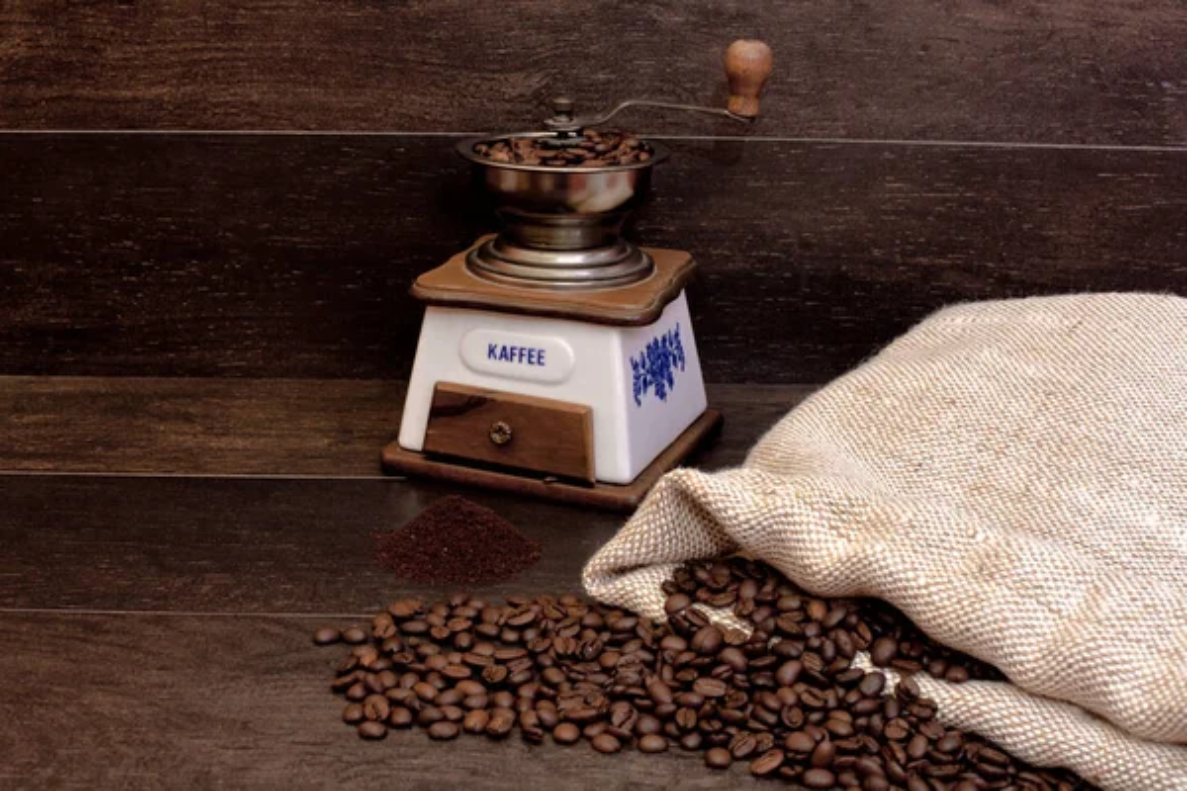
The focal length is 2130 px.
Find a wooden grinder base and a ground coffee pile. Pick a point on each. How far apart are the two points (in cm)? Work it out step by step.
Wooden grinder base: at (556, 485), depth: about 92.3 cm
Ground coffee pile: at (456, 546), depth: about 88.4 cm
Offset across the image: about 4.8 cm
Depth offset = 92.3 - 88.4 = 3.9 cm
Distance = sqrt(offset across the image^2 + depth offset^2) = sqrt(4.8^2 + 3.9^2) = 6.2 cm
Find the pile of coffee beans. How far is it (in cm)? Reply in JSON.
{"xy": [568, 151], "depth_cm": 91.8}
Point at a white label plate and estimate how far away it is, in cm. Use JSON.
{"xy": [517, 354], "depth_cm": 92.0}
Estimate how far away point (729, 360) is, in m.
1.063
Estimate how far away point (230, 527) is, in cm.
90.3
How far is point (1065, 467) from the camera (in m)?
0.825
